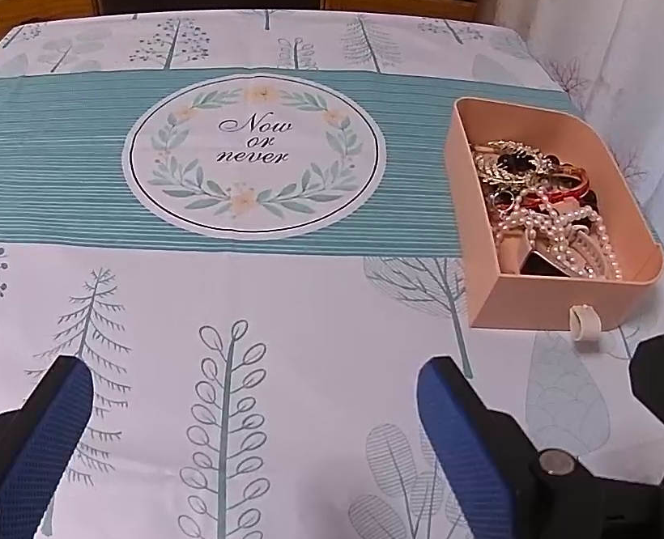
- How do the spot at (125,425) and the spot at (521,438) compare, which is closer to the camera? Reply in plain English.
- The spot at (521,438).
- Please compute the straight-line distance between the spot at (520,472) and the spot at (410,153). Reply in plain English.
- The distance is about 34.1 centimeters.
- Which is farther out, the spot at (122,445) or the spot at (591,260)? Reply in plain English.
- It's the spot at (591,260).
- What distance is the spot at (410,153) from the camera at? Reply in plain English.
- I'd say 39.3 centimeters.
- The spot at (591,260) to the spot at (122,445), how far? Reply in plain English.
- roughly 32.3 centimeters
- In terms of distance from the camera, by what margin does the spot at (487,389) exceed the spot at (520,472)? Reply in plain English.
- Close to 19.2 centimeters.
